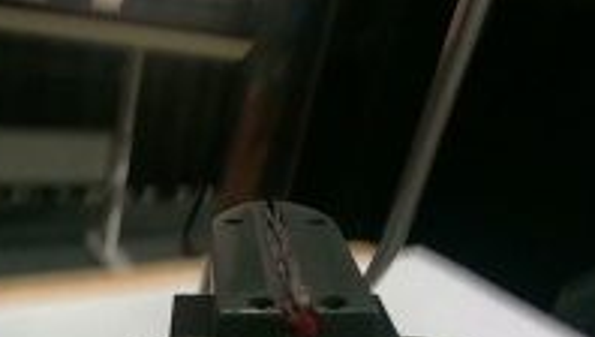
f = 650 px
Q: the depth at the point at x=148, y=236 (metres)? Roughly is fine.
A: ~2.21 m
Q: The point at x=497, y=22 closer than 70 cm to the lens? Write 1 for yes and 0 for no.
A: 0
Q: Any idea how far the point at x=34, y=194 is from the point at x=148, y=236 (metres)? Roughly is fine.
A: ~0.41 m
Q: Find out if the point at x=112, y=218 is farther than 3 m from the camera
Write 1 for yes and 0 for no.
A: 0
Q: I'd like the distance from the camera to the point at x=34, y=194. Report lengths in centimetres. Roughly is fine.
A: ~209 cm
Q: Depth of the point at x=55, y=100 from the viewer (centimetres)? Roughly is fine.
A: ~199 cm
